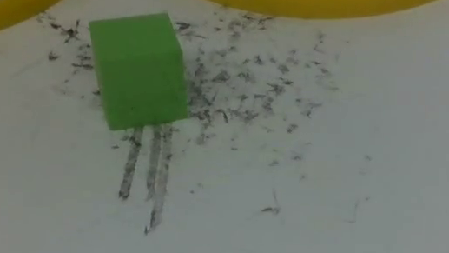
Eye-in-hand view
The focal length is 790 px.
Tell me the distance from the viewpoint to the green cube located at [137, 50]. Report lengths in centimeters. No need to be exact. Its depth is about 33 cm.
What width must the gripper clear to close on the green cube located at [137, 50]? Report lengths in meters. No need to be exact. I'd estimate 0.04 m.
